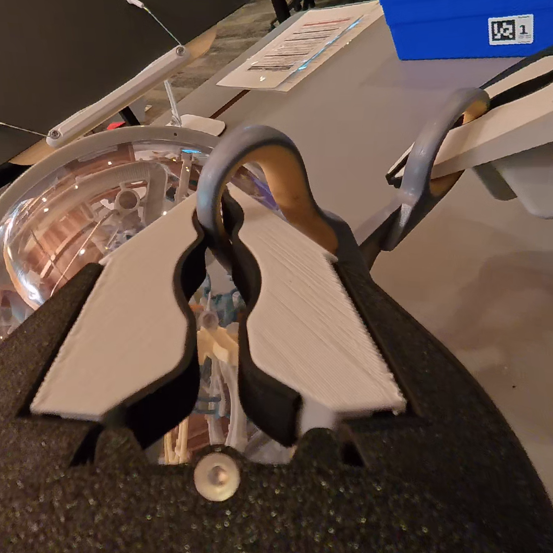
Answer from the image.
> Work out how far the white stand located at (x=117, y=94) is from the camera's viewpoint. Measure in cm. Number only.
43.7
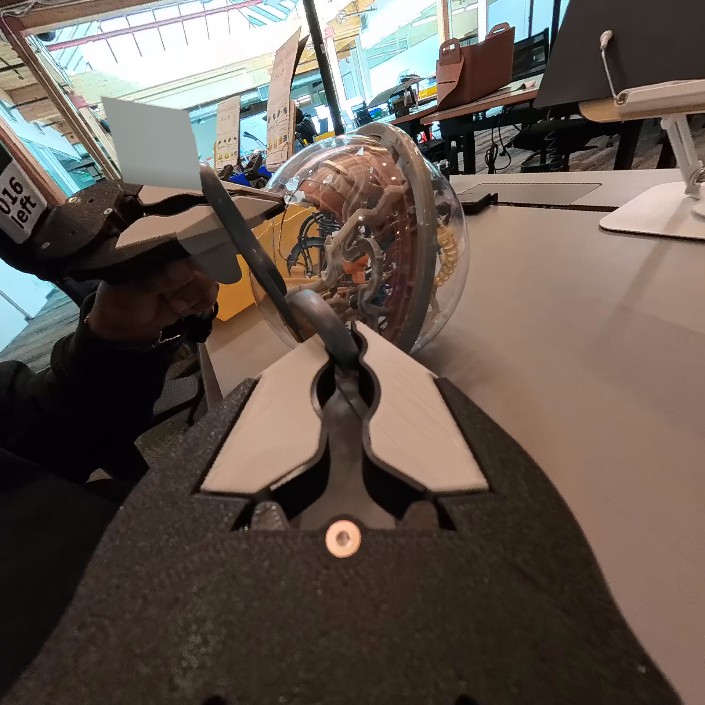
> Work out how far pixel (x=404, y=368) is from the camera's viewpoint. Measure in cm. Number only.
10.1
